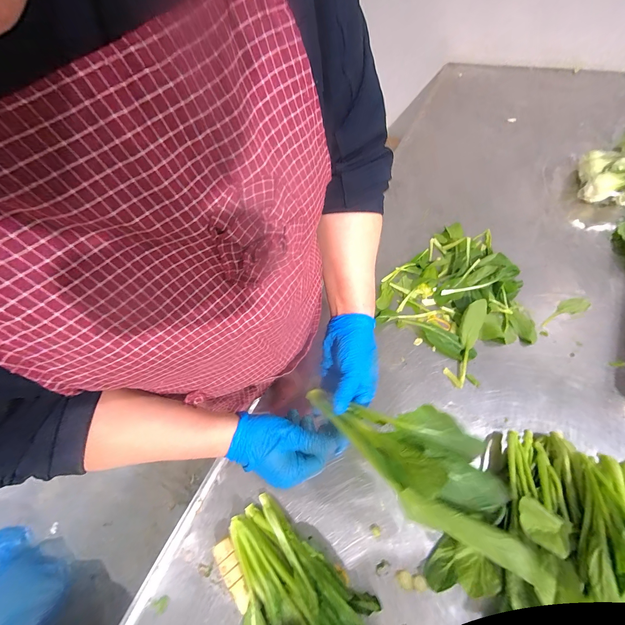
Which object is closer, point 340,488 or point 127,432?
point 127,432

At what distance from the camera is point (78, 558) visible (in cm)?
104.7

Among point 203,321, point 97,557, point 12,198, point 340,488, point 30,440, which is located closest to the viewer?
point 12,198

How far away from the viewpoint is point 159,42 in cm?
11.6

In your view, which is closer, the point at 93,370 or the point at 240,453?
the point at 93,370

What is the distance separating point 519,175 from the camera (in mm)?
820

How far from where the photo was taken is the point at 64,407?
24.7cm

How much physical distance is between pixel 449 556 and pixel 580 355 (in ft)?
1.32

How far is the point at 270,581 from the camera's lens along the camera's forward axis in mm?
324

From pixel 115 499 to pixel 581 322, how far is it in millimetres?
1768

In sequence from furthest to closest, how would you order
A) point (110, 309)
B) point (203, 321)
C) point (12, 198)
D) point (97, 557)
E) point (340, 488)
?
point (97, 557), point (340, 488), point (203, 321), point (110, 309), point (12, 198)

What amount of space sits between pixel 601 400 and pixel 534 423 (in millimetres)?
130

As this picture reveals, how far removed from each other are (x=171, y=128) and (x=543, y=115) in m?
1.37

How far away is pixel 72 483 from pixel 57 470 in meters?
1.48

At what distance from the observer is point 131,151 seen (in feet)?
0.40

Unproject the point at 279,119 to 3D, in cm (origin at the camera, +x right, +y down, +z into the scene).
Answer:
(-2.0, -12.0, 16.7)

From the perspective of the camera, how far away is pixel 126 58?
11.1 cm

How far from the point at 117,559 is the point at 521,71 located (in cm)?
255.9

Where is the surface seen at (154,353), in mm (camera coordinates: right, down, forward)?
(-108, 28, 185)

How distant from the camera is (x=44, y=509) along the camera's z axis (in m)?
1.15

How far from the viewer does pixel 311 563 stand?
326 millimetres

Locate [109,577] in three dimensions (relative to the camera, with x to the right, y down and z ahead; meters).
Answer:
(-0.773, 1.008, 1.025)

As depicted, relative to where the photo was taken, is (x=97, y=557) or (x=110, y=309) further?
(x=97, y=557)
